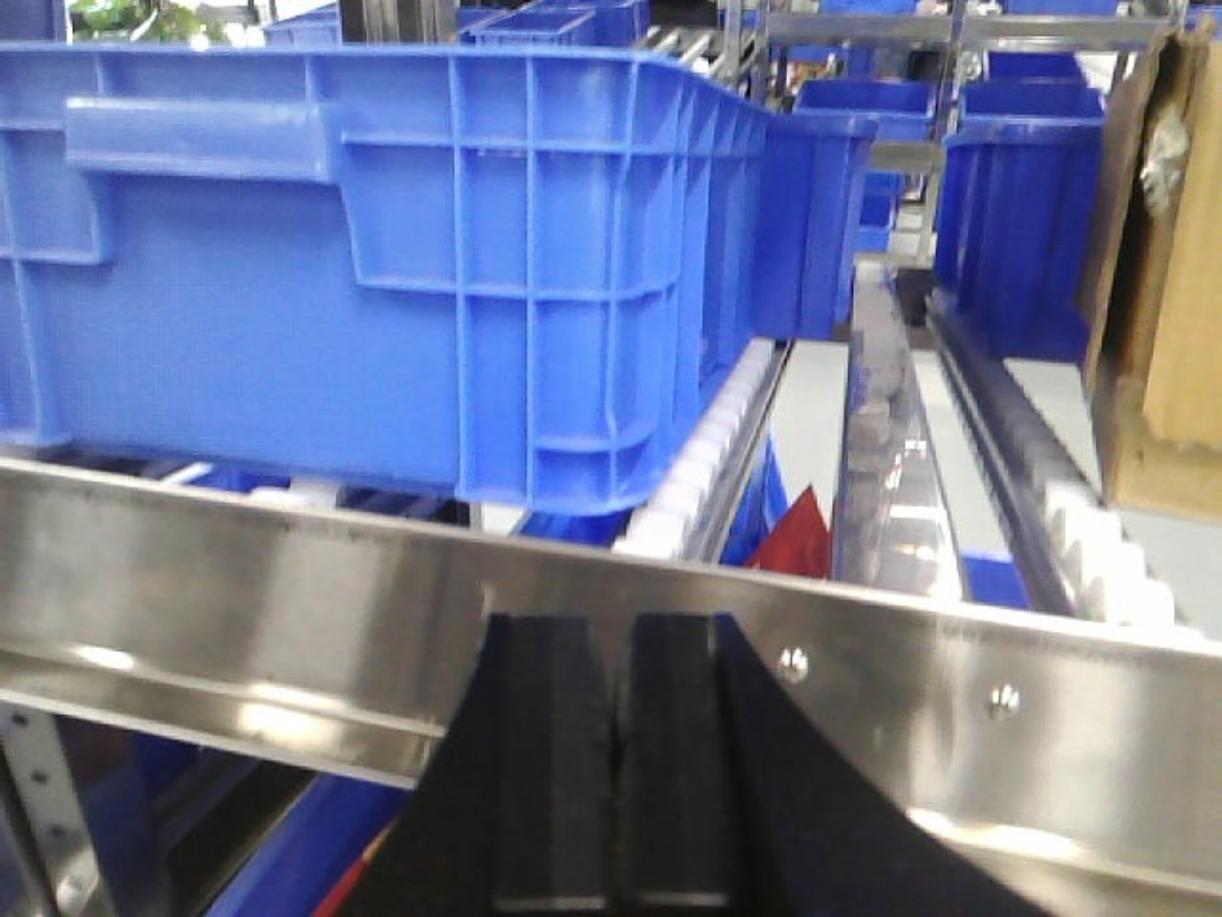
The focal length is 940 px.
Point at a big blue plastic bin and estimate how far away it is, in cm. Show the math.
Pixel: (440, 285)
Edges: (372, 484), (387, 47)
Apparent size = √((387 - 372)² + (484 - 47)²) = 437 px
Real size ≈ 16.3 cm
Depth = focal length · real size / apparent size = 940 · 16.3 / 437 = 35.1 cm
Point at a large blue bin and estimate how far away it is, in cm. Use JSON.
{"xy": [1024, 148], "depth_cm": 67.3}
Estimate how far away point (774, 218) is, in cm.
72.3
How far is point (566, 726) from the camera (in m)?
0.092
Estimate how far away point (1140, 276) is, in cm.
41.0
